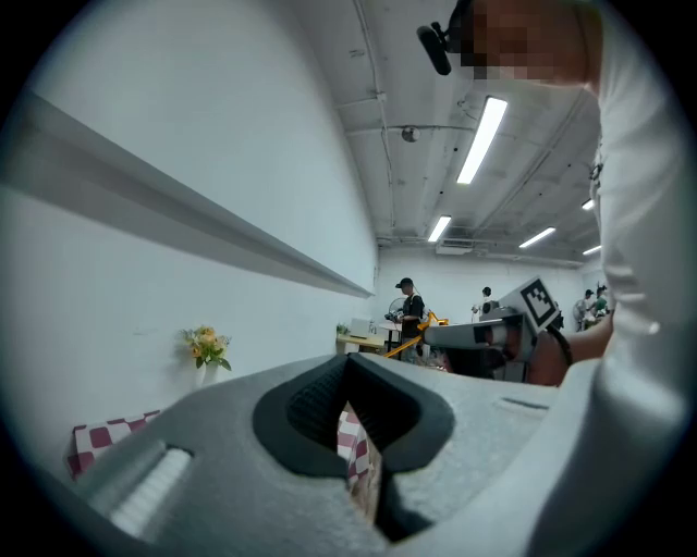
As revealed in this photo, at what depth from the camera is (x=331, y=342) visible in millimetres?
1919

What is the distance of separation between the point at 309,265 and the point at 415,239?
3875 mm

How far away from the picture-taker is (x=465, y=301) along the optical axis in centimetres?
426.3

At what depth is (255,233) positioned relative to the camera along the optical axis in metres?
0.665

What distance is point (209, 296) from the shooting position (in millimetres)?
542

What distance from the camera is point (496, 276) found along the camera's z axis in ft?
13.639

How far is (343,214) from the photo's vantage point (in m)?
1.647

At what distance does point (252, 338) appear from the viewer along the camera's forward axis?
76.4 centimetres

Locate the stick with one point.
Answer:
(410, 339)

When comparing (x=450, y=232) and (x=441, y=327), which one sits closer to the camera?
(x=441, y=327)

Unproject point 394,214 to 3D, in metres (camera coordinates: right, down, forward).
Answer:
(1.074, -1.431, 3.610)

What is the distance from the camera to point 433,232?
10.814 ft

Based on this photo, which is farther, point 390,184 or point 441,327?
point 390,184

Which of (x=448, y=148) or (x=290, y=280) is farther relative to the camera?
(x=448, y=148)

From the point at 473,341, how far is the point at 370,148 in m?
2.457

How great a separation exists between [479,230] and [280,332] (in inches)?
198.30

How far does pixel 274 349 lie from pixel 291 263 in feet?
1.897

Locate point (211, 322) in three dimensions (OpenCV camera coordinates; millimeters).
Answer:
(-559, 190, 548)
